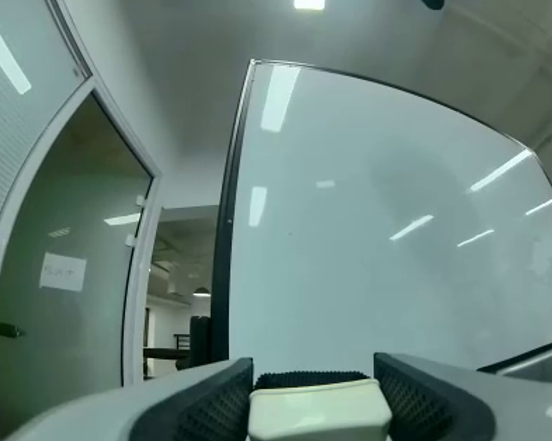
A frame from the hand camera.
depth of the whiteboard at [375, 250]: 26 centimetres
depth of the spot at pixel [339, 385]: 6 centimetres
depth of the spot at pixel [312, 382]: 7 centimetres
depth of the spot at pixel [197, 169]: 196 centimetres
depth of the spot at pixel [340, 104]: 41 centimetres
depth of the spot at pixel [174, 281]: 387 centimetres
